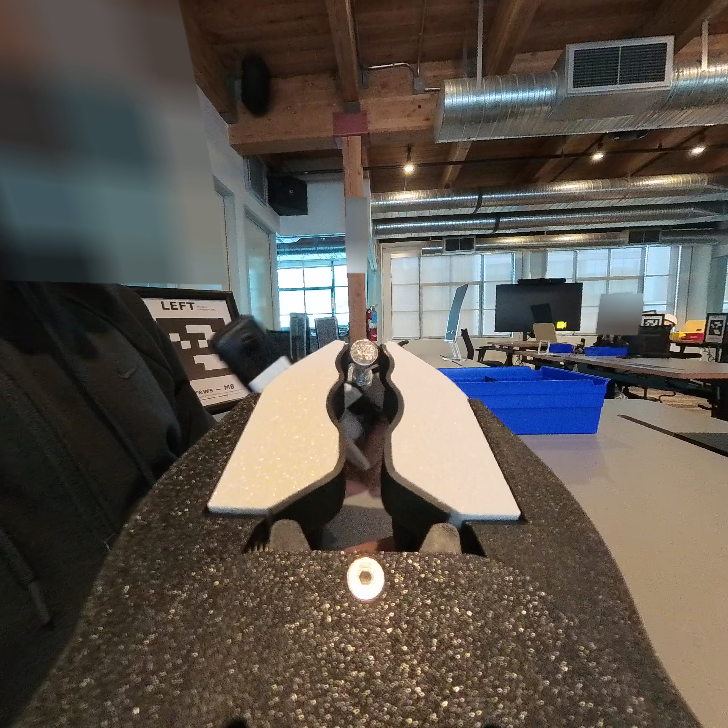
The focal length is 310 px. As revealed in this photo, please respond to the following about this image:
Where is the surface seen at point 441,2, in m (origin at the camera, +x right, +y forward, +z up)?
(0.587, 2.302, 2.724)

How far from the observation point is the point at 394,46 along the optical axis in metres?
2.66

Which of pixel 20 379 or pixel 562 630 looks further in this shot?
pixel 20 379

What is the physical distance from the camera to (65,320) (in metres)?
0.24

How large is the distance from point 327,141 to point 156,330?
3483 mm

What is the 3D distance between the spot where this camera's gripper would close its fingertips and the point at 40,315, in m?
0.25

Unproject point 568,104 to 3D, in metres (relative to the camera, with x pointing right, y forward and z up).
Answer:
(1.477, 2.210, 1.875)

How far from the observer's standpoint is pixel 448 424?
0.270ft

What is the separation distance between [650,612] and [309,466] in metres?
0.29

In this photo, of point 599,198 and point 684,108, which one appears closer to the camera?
point 684,108

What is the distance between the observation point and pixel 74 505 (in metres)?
0.18

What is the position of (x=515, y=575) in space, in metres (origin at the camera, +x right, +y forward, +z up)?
(0.024, 0.049, -0.034)

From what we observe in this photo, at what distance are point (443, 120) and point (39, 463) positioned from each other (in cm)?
304.6

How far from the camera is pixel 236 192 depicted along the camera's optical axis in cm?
318.5

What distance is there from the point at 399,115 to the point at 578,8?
1481 mm

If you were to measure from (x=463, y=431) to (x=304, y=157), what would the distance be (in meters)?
5.00

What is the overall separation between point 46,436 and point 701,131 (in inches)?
241.04

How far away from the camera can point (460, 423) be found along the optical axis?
83 mm

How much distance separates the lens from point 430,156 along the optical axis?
4.25m

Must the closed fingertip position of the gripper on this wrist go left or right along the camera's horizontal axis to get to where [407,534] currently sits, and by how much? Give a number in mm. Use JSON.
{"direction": "right", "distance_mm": 41}

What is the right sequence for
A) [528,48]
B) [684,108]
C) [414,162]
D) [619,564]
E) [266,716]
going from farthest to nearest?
[414,162]
[528,48]
[684,108]
[619,564]
[266,716]

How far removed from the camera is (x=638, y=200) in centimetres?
446.3

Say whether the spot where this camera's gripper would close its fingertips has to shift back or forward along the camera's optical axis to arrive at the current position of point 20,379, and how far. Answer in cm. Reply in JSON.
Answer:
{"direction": "forward", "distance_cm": 4.2}

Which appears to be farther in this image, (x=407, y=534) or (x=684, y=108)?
(x=684, y=108)

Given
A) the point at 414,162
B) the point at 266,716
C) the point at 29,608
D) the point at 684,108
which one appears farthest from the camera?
the point at 414,162

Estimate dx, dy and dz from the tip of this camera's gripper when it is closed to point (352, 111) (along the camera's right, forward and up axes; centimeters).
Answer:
(-10.6, 276.4, 239.1)

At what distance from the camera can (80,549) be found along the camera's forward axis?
176 millimetres
